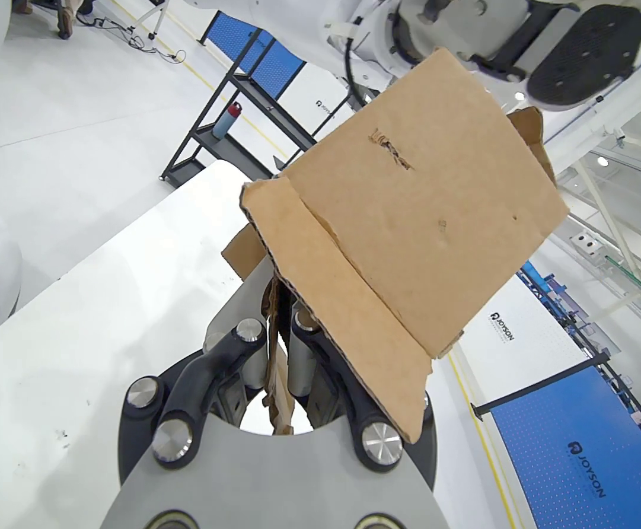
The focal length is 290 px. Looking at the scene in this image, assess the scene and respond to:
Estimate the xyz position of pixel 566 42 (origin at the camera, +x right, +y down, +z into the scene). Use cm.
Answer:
(14.0, -12.5, 15.6)

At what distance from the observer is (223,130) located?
1.32 metres

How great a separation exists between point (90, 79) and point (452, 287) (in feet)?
6.46

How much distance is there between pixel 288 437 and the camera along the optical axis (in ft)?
0.21

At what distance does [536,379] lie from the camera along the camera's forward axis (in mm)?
2619

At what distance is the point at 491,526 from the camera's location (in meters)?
1.83

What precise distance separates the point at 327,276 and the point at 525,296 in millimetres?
3784

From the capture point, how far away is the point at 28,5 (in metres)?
1.15

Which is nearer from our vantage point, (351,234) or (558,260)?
(351,234)

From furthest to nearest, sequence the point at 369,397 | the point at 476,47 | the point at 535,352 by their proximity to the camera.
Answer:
the point at 535,352, the point at 476,47, the point at 369,397

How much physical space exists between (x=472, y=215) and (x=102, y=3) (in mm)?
3173

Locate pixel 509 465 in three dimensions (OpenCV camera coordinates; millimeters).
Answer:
(1475, 1586, 2375)

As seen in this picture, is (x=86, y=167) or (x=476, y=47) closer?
(x=476, y=47)

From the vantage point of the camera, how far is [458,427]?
232.3 cm

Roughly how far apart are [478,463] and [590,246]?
3868mm

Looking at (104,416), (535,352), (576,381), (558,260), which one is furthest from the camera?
(558,260)

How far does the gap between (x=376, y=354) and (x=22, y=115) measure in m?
1.49

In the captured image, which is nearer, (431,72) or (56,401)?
(431,72)

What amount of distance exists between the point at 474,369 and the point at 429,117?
3.52 meters

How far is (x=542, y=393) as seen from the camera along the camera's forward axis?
2.51 m

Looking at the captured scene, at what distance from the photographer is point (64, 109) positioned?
1.05m

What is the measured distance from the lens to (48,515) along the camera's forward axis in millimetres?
164

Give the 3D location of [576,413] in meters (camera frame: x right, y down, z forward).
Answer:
(1.925, 1.128, 2.263)
